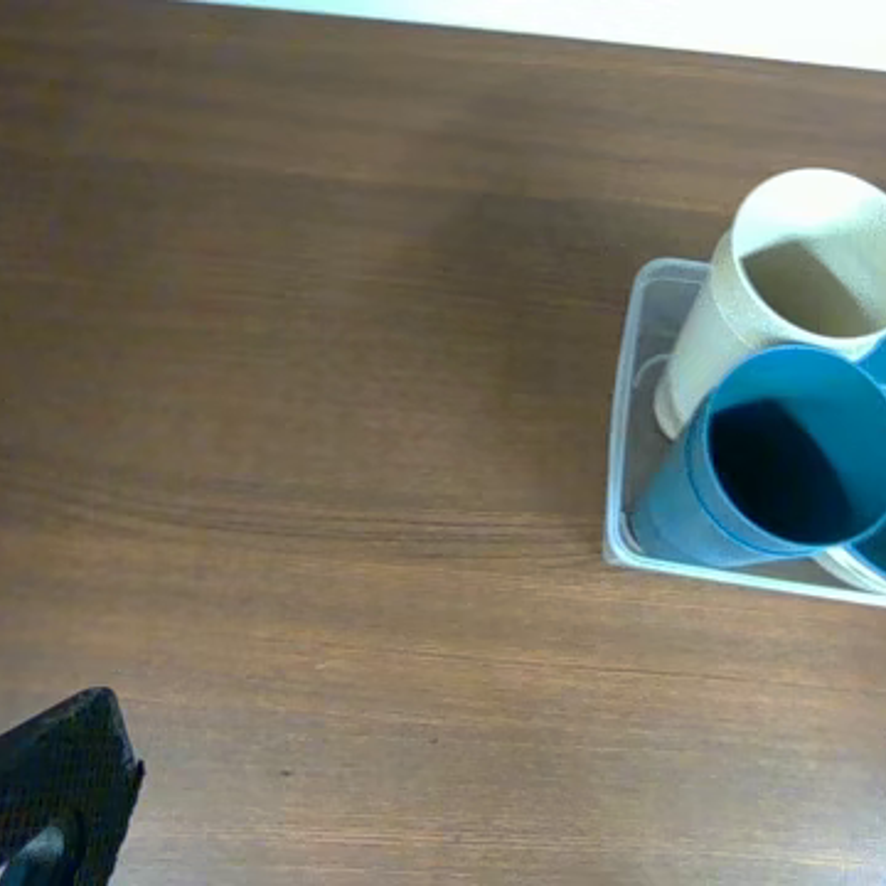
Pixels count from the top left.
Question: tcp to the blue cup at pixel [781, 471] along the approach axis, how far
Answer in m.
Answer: About 0.321 m, forward only.

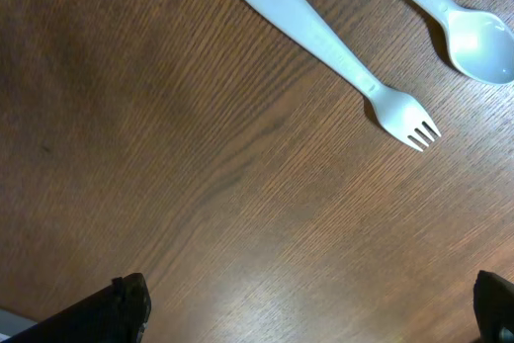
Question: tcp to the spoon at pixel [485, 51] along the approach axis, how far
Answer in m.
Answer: About 0.129 m, forward only.

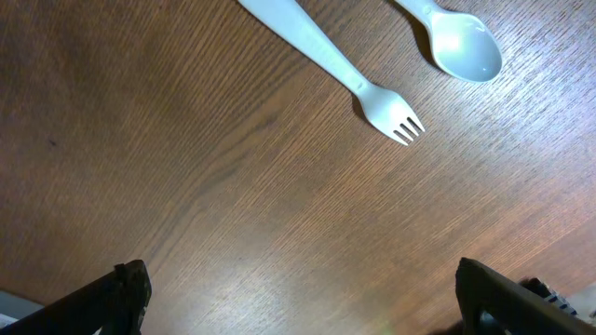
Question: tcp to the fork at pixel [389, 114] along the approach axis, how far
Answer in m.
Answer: About 0.128 m, forward only.

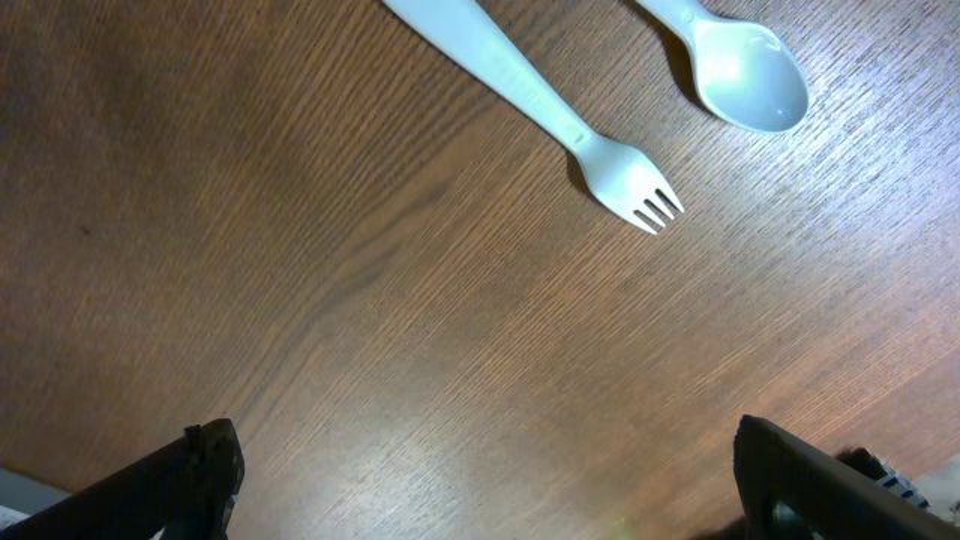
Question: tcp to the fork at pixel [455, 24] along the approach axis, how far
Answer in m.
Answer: About 0.126 m, forward only.

